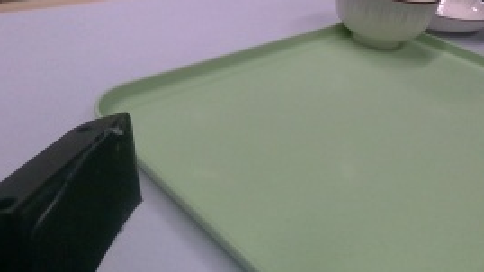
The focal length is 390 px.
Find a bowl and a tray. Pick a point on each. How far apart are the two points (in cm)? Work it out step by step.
Bowl: pixel (385, 6), depth ≈ 39.0 cm
Tray: pixel (328, 145), depth ≈ 27.3 cm
Difference in the image plane ≈ 14.4 cm
Depth difference = 39.0 − 27.3 = 11.7 cm
Total distance = √(difference in the image plane² + depth difference²) = √(14.4² + 11.7²) = 18.6 cm
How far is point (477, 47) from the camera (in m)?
0.490
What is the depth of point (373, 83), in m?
0.361
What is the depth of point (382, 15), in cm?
39.7
